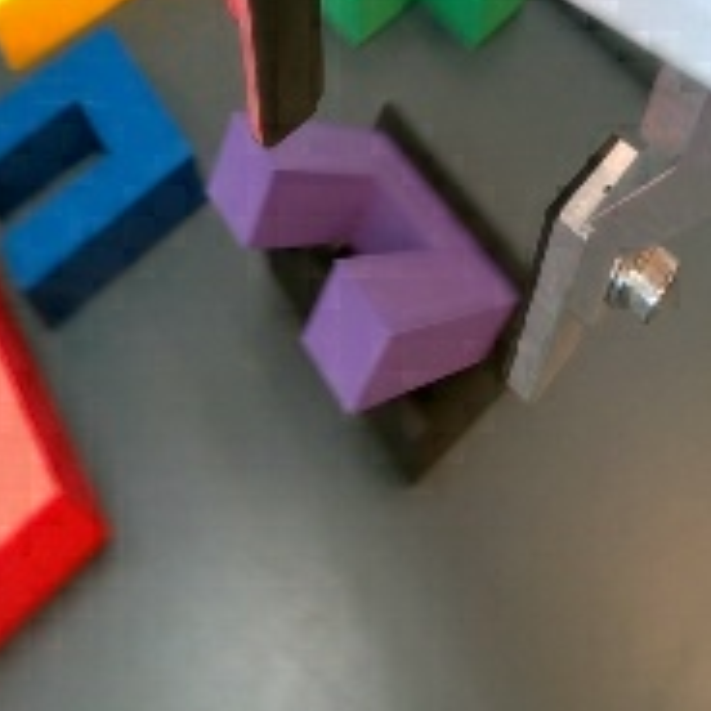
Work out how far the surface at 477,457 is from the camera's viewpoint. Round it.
~0.29 m
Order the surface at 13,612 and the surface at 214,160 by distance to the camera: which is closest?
the surface at 13,612
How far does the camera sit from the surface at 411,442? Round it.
~0.25 m
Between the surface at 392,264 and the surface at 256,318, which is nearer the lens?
the surface at 392,264
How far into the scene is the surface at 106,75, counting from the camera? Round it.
~0.34 m
